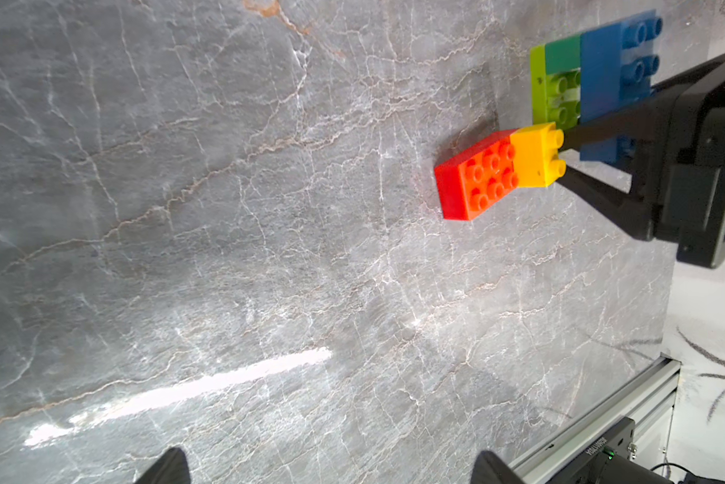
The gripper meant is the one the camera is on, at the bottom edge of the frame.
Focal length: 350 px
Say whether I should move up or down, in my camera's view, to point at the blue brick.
up
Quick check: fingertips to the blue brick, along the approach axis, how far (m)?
0.14
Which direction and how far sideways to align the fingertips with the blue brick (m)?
0.15 right
